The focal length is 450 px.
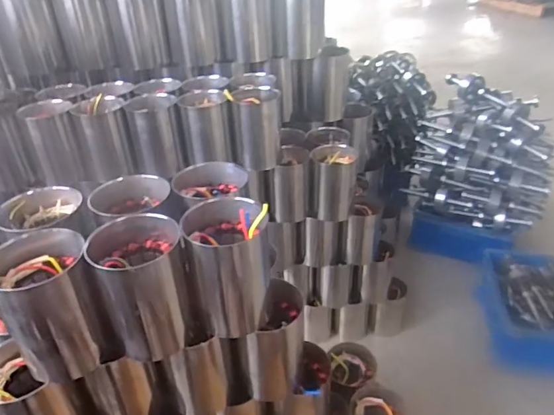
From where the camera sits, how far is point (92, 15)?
0.963m

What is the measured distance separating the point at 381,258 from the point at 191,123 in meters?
0.523

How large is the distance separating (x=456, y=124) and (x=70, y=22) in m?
0.979

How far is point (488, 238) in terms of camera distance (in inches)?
47.34

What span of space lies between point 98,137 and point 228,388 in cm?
47.9

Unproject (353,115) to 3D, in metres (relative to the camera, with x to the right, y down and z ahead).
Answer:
(0.191, -0.230, 1.128)

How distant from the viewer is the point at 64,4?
0.943 metres

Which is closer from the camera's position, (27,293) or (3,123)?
(27,293)

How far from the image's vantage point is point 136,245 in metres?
0.492

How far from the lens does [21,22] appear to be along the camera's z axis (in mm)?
945

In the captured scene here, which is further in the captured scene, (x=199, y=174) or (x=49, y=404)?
(x=199, y=174)

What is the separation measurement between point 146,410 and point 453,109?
1056mm

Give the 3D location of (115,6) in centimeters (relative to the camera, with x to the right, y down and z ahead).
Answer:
(-33.7, -41.9, 94.1)

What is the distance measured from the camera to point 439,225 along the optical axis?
1.310 m

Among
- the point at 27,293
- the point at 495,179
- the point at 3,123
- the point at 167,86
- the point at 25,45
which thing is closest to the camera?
the point at 27,293

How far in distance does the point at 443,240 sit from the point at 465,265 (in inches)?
3.73

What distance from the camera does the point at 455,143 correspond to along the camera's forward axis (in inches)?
47.10

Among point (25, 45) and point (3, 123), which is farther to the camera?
point (25, 45)

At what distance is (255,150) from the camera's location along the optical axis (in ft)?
2.726

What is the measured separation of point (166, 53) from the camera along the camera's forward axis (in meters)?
1.012

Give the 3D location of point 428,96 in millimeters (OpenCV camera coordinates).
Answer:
(455, -335, 1352)

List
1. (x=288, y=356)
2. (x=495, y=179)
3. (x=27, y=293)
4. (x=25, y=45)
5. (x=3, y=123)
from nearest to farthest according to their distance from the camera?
(x=27, y=293), (x=288, y=356), (x=3, y=123), (x=25, y=45), (x=495, y=179)

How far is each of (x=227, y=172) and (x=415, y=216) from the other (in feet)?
3.037
